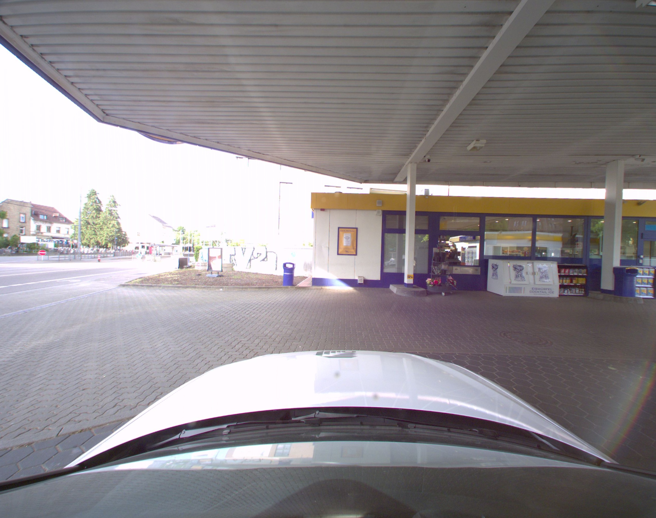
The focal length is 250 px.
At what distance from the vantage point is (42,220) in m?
64.0

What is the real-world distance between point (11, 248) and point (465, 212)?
201ft

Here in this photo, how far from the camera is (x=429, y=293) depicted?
329 inches

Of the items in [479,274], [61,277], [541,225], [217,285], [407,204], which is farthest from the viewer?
[61,277]

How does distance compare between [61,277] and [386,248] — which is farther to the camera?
[61,277]

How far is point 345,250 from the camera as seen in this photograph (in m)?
9.34

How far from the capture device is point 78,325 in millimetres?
5438

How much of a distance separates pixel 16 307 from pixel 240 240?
3038 centimetres

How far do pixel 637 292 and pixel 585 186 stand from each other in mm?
4651

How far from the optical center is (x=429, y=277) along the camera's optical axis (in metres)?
8.89

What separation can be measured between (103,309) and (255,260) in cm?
1041

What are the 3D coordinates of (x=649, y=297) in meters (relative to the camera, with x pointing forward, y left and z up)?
(8.49, -10.97, -1.36)

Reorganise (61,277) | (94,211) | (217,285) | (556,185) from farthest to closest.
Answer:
(94,211), (61,277), (556,185), (217,285)

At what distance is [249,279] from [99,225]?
76.2 m

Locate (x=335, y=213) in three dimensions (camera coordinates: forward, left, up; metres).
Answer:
(9.39, -0.10, 1.66)

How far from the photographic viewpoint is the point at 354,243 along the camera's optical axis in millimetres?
9337

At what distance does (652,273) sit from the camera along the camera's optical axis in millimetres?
8533

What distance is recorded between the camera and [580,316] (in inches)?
237

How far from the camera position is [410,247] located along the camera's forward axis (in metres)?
8.37

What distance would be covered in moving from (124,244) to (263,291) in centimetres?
7805

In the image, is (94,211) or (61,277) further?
(94,211)

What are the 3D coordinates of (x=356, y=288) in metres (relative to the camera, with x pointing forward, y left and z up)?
(9.12, -0.91, -1.15)

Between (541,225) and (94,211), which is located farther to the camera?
(94,211)
